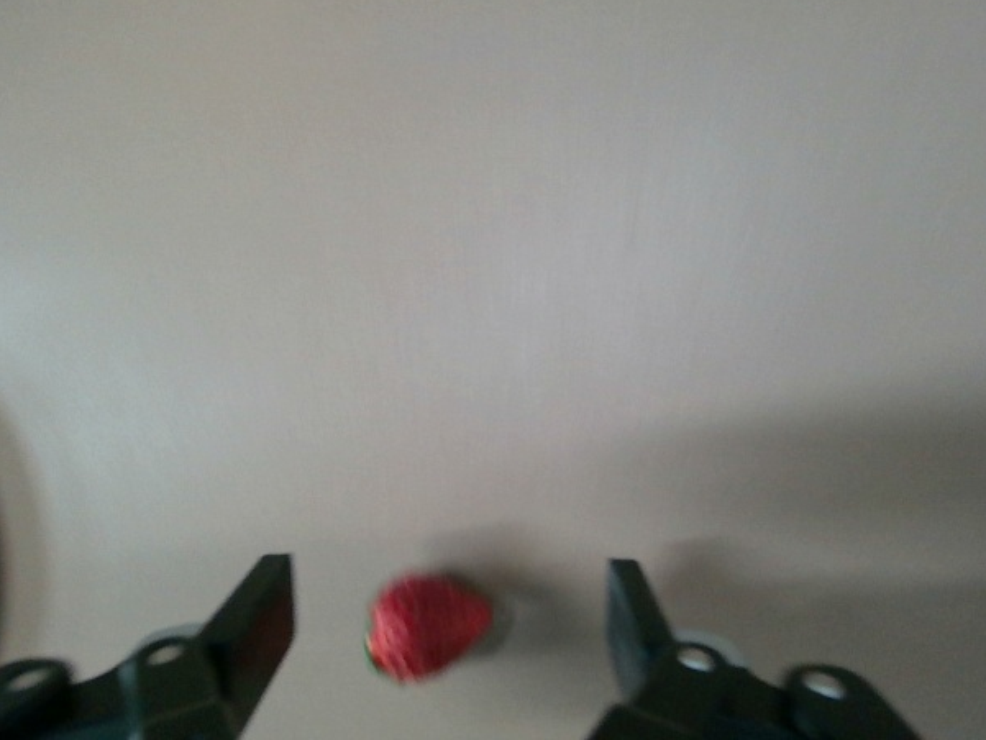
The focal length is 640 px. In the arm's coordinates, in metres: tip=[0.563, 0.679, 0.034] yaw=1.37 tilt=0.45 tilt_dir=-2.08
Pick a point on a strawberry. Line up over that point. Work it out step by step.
Strawberry: pixel (429, 616)
Where the gripper would land: (516, 538)
Error right in the picture ≈ -0.020 m
Error up in the picture ≈ -0.019 m
Picture right, in the arm's axes = (cos(yaw), sin(yaw)) = (cos(1.37), sin(1.37)) = (0.199, 0.980)
Picture up, in the arm's axes = (-sin(yaw), cos(yaw)) = (-0.980, 0.199)
Move = error right × picture right + error up × picture up = -0.020 × (0.199, 0.980) + (-0.019) × (-0.980, 0.199) = (0.015, -0.023) m
New position = tip + move = (0.563, 0.679) + (0.015, -0.023) = (0.578, 0.656) m
Distance to move = √(0.015² + (-0.023)²) = 0.027 m
Lined up before moving (within 0.02 m)? 0.027 ≥ 0.02, so no
